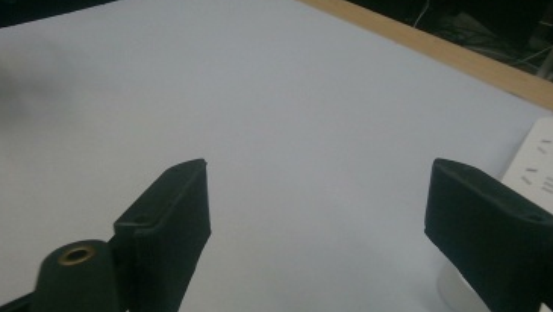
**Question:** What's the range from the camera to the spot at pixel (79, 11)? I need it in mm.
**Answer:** 514 mm

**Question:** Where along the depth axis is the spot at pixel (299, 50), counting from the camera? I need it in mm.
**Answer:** 422 mm

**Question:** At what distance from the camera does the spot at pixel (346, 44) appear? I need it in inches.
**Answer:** 17.0 in

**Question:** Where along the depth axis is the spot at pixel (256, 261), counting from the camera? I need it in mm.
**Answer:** 228 mm

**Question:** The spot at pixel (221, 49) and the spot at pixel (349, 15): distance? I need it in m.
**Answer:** 0.224 m

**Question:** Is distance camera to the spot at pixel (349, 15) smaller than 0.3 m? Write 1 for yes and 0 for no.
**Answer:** 0

